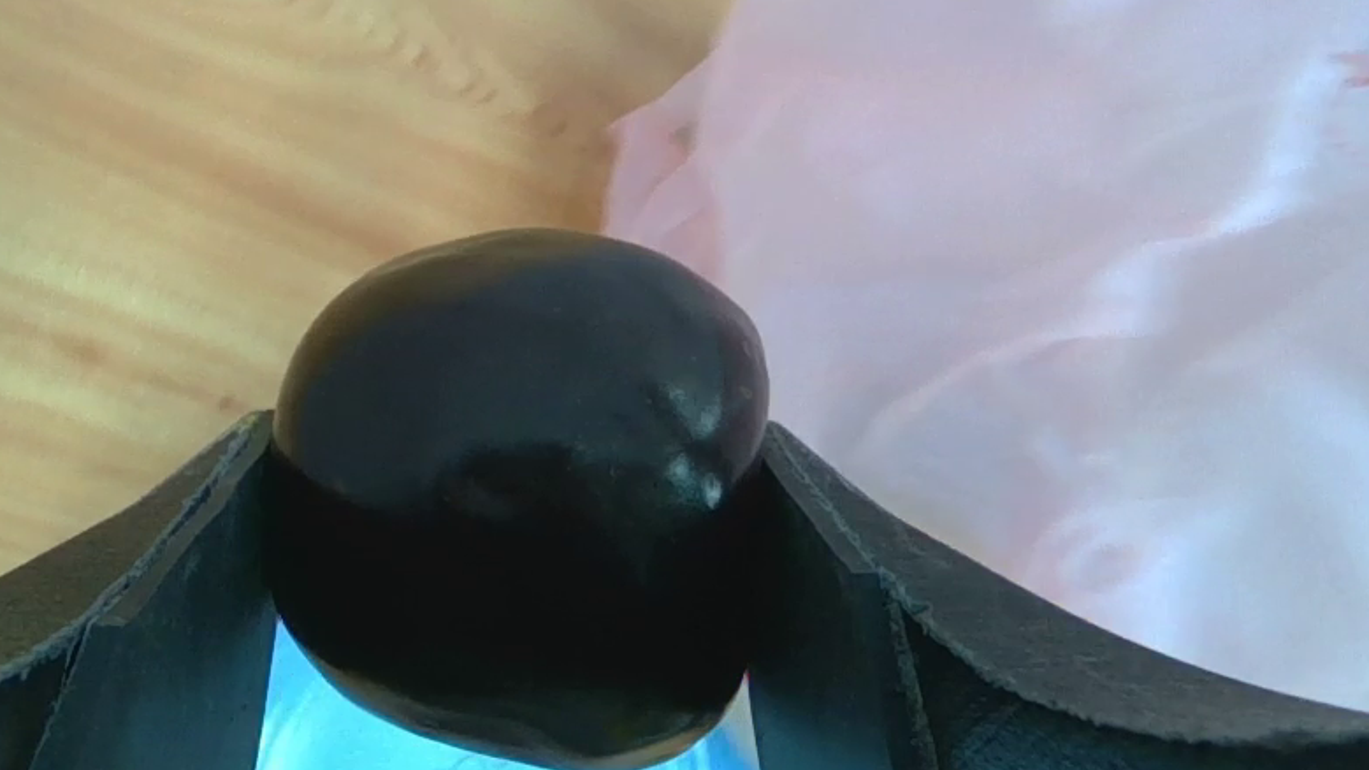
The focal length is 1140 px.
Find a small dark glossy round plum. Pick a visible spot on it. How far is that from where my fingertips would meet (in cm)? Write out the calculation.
Where the fingertips would meet: pixel (514, 450), depth ≈ 14.9 cm
Small dark glossy round plum: pixel (524, 401), depth ≈ 11.2 cm
Ahead = object depth − fingertip depth = 11.2 − 14.9 = -3.7 cm
Right of the fingertips ≈ 0.1 cm
Down from the fingertips ≈ -0.9 cm
Distance = √(ahead² + right² + down²) = √((-3.7)² + 0.1² + (-0.9)²) = 3.8 cm
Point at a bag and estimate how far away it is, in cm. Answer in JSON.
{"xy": [1132, 155], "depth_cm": 21.2}
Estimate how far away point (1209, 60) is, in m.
0.20
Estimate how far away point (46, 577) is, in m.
0.09
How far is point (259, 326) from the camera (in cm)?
31.0
